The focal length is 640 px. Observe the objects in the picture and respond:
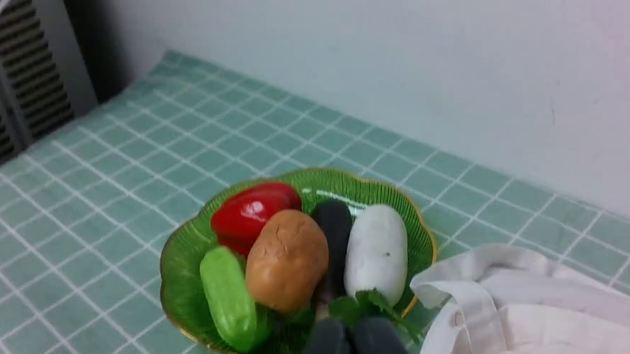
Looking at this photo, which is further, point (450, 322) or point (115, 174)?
point (115, 174)

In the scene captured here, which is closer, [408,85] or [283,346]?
[283,346]

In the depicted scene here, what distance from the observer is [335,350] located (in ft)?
0.328

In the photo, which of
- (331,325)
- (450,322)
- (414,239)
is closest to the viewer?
(331,325)

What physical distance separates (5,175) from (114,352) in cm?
35.6

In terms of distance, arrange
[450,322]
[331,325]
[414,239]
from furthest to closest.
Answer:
1. [414,239]
2. [450,322]
3. [331,325]

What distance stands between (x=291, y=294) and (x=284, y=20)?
0.427 meters

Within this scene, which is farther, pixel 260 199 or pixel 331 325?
pixel 260 199

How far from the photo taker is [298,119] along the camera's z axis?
2.746ft

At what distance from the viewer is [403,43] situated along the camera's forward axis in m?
0.695

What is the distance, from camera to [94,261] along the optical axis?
0.664m

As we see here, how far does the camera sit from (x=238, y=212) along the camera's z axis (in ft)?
1.940

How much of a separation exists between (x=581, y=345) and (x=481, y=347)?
6.2 centimetres

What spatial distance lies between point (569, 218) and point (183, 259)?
0.374 meters

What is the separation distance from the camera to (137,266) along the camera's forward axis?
651mm

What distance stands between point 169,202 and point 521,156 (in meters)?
0.386

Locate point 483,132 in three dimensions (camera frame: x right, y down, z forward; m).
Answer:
(0.179, -0.047, 0.684)

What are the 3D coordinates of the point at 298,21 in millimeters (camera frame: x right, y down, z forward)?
(-19, -189, 795)

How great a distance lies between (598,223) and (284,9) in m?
0.440

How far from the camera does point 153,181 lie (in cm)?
76.4

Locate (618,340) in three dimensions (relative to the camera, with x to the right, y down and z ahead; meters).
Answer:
(0.175, 0.094, 0.367)

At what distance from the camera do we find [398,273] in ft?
1.690

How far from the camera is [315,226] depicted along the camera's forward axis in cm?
53.0
